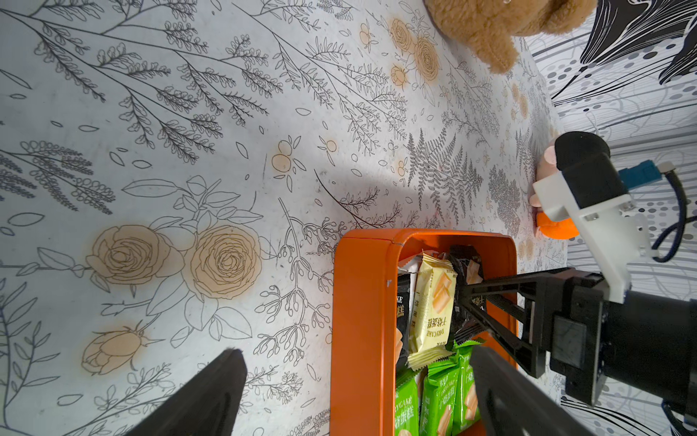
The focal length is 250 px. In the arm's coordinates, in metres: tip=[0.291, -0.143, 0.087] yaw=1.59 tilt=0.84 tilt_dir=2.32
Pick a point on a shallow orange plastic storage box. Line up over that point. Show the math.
Shallow orange plastic storage box: pixel (371, 251)
Spot straight below the gripper: (273, 309)
Error right in the image ≈ 0.047 m
Error up in the image ≈ 0.034 m
Image right, in the arm's axes = (cos(yaw), sin(yaw)) = (cos(1.59), sin(1.59)) = (-0.019, 1.000)
Image up, in the arm's axes = (-sin(yaw), cos(yaw)) = (-1.000, -0.019)
Move = error right · image right + error up · image up = 0.047 · (-0.019, 1.000) + 0.034 · (-1.000, -0.019) = (-0.035, 0.046) m
Goal = tip + move = (0.291, -0.143) + (-0.035, 0.046) = (0.256, -0.097) m
Distance to move = √((-0.035)² + 0.046²) = 0.058 m
Already lined up (within 0.02 m)? 0.058 ≥ 0.02, so no
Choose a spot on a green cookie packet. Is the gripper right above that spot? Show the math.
Green cookie packet: pixel (465, 414)
Spot straight below the gripper: (273, 309)
Error right in the image ≈ 0.174 m
Error up in the image ≈ -0.117 m
Image right, in the arm's axes = (cos(yaw), sin(yaw)) = (cos(1.59), sin(1.59)) = (-0.019, 1.000)
Image up, in the arm's axes = (-sin(yaw), cos(yaw)) = (-1.000, -0.019)
Move = error right · image right + error up · image up = 0.174 · (-0.019, 1.000) + (-0.117) · (-1.000, -0.019) = (0.114, 0.176) m
Goal = tip + move = (0.291, -0.143) + (0.114, 0.176) = (0.405, 0.033) m
Distance to move = √(0.114² + 0.176²) = 0.210 m
Lined up (within 0.02 m)? 0.210 ≥ 0.02, so no
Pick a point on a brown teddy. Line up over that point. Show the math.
Brown teddy: pixel (482, 23)
Spot straight below the gripper: (273, 309)
Error right in the image ≈ 0.178 m
Error up in the image ≈ 0.232 m
Image right, in the arm's axes = (cos(yaw), sin(yaw)) = (cos(1.59), sin(1.59)) = (-0.019, 1.000)
Image up, in the arm's axes = (-sin(yaw), cos(yaw)) = (-1.000, -0.019)
Move = error right · image right + error up · image up = 0.178 · (-0.019, 1.000) + 0.232 · (-1.000, -0.019) = (-0.235, 0.174) m
Goal = tip + move = (0.291, -0.143) + (-0.235, 0.174) = (0.056, 0.031) m
Distance to move = √((-0.235)² + 0.174²) = 0.292 m
Already lined up (within 0.02 m)? 0.292 ≥ 0.02, so no
